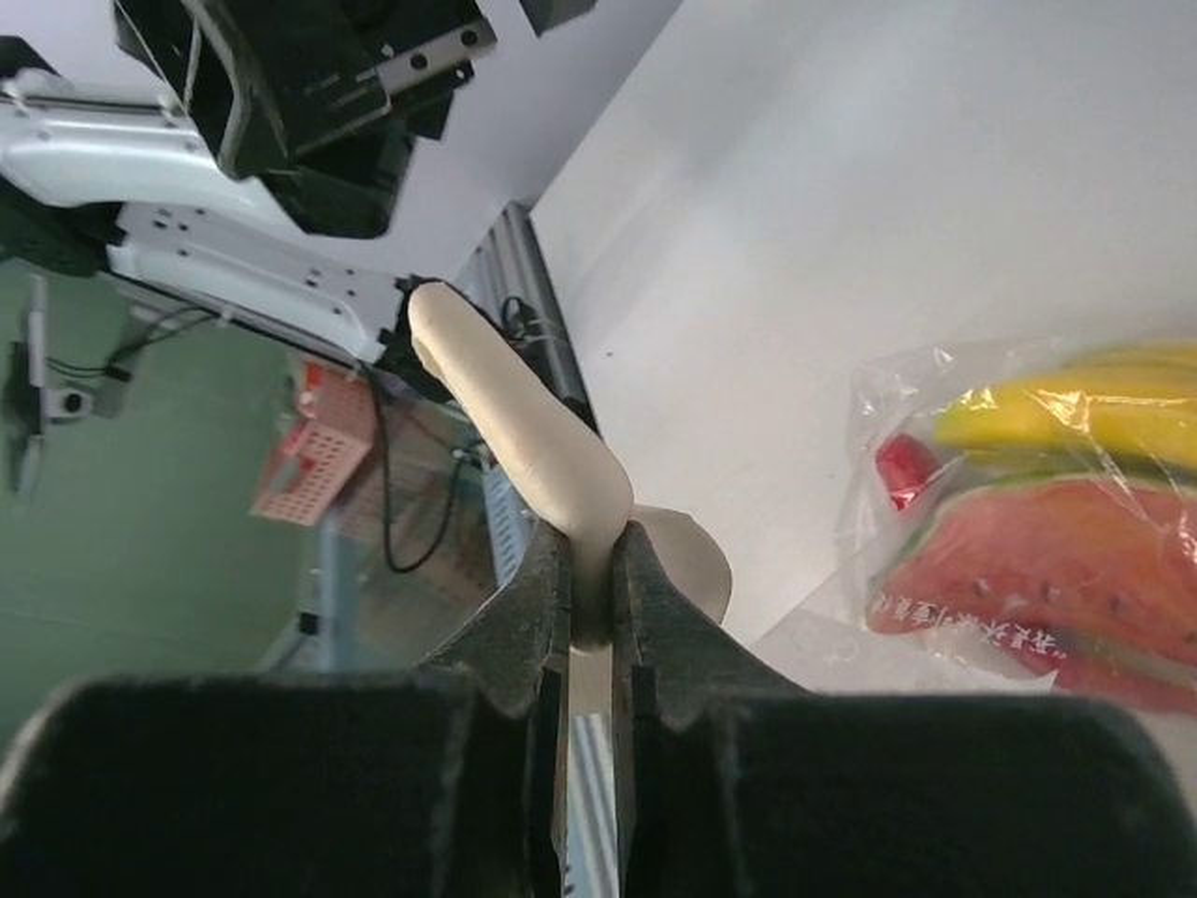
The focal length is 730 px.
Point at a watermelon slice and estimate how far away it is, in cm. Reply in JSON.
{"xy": [1087, 556], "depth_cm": 25.1}
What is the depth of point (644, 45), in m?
0.779
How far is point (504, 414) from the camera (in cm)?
14.1
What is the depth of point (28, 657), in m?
1.554
